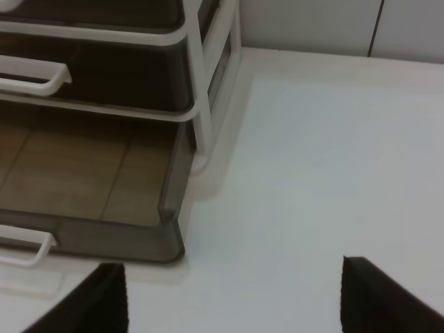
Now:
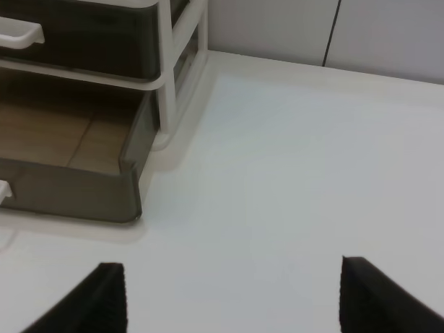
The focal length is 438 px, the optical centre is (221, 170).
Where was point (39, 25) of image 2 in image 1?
[65, 65]
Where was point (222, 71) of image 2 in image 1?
[258, 72]
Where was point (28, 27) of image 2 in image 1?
[54, 69]
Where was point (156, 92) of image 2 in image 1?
[191, 120]
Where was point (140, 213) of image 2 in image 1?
[183, 252]
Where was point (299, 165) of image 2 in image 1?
[348, 182]
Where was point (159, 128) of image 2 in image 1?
[196, 152]
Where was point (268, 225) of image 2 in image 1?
[317, 256]
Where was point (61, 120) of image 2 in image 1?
[96, 145]
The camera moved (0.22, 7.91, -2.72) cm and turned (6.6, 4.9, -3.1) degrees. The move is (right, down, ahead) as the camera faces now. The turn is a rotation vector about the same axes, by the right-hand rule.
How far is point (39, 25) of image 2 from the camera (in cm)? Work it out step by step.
Match in image 1: (65, 65)
Lens distortion: small
Without the rotation = (65, 65) rotated by (-6.6, -4.9, 3.1) degrees = (30, 105)
Shift in y = 105 - 25 = 80 px
Pixels from centre = 105 - 170 = -65 px
Depth = (focal length · move down - pixels from centre · move ahead) / shift = (438 · 7.91 - (-65) · (-2.72)) / 80 = (3464.58 - 176.8) / 80 = 3287.78 / 80 = 41.1 cm
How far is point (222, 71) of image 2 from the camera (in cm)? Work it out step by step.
Match in image 1: (258, 72)
Lens distortion: small
Without the rotation = (258, 72) rotated by (-6.6, -4.9, 3.1) degrees = (224, 125)
Shift in y = 125 - 71 = 54 px
Pixels from centre = 125 - 170 = -45 px
Depth = (focal length · move down - pixels from centre · move ahead) / shift = (438 · 7.91 - (-45) · (-2.72)) / 54 = (3464.58 - 122.4) / 54 = 3342.18 / 54 = 61.9 cm
